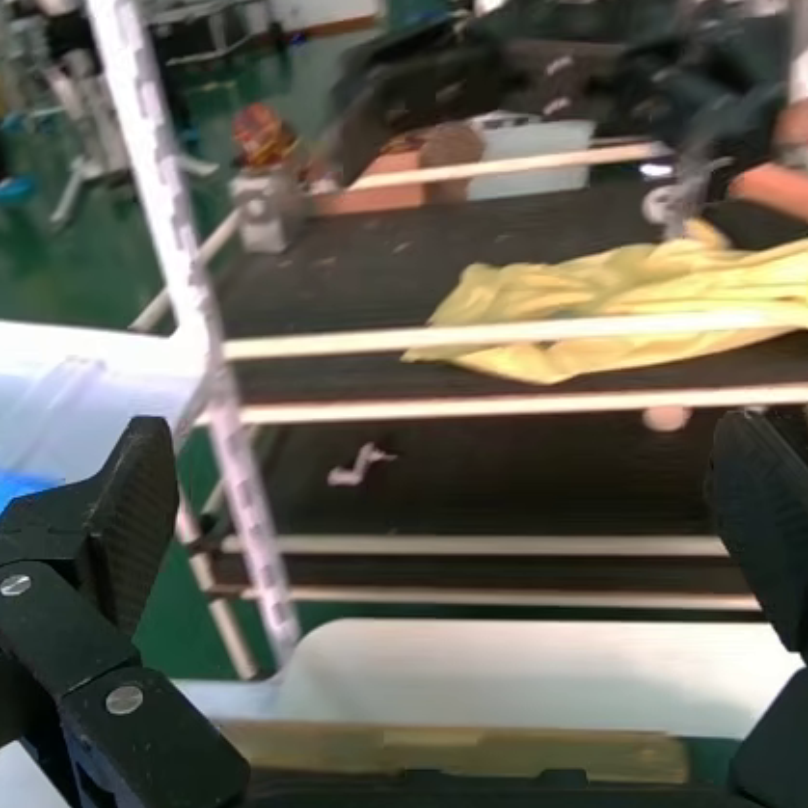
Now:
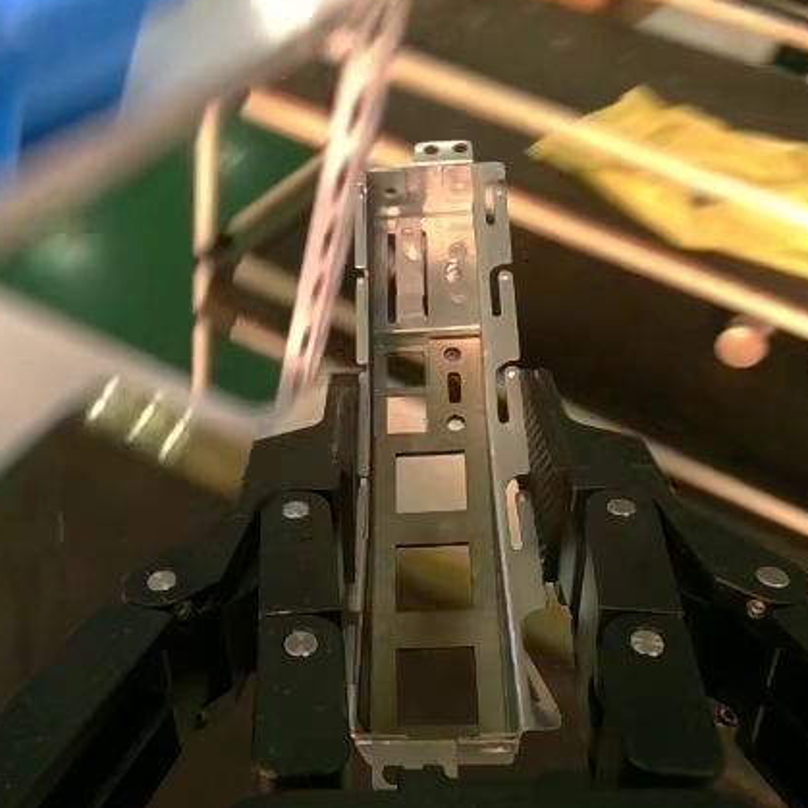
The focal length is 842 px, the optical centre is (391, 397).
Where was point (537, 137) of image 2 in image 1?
[402, 351]
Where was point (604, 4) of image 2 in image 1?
[427, 194]
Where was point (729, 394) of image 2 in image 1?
[667, 459]
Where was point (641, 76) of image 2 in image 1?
[472, 250]
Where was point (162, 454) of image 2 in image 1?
hidden
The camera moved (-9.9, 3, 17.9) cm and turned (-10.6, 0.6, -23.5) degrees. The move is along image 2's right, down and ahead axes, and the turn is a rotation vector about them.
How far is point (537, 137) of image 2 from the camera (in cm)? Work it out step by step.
In image 1: (402, 351)
Lens distortion: small
Corrected for the turn = (402, 351) rotated by (10.6, -0.6, 23.5) degrees = (444, 203)
Shift in x = 444 − 537 = -93 px
Pixels from centre = 444 − 391 = 53 px
Depth = (focal length × move right − pixels from centre × move ahead) / shift = (842 × (-9.9) − 53 × 17.9) / (-93) = (-8335.8 − 948.7) / (-93) = -9284.5 / (-93) = 99.8 cm
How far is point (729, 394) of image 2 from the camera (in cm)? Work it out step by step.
In image 1: (667, 459)
Lens distortion: small
Corrected for the turn = (667, 459) rotated by (10.6, -0.6, 23.5) degrees = (640, 409)
Shift in x = 640 − 729 = -89 px
Pixels from centre = 640 − 391 = 249 px
Depth = (focal length × move right − pixels from centre × move ahead) / shift = (842 × (-9.9) − 249 × 17.9) / (-89) = (-8335.8 − 4457.1) / (-89) = -12792.9 / (-89) = 143.7 cm
